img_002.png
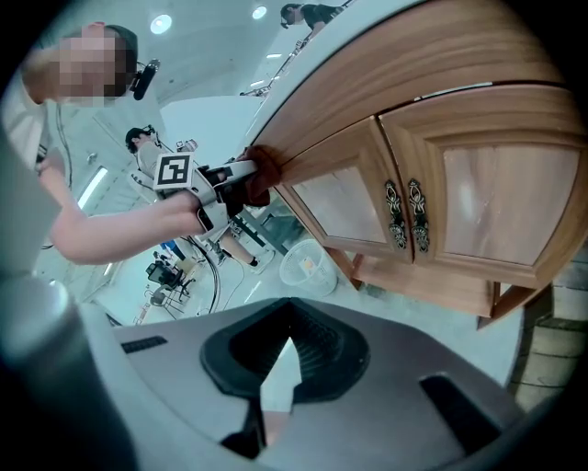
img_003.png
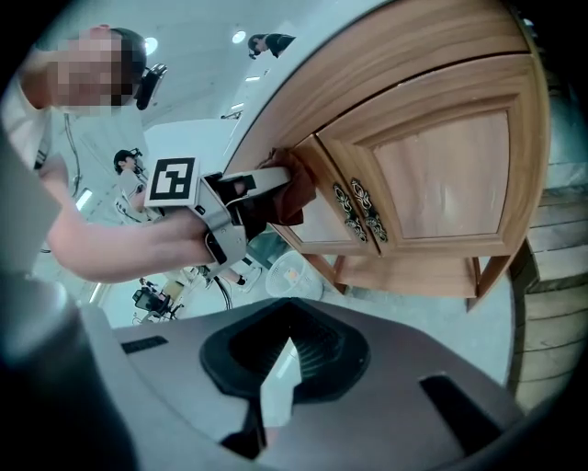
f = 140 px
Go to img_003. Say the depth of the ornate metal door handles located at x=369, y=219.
21 cm
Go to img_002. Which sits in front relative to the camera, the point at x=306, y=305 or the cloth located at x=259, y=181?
the point at x=306, y=305
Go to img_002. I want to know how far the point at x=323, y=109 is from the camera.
13 cm
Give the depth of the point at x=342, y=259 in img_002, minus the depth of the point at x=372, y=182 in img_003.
36 cm
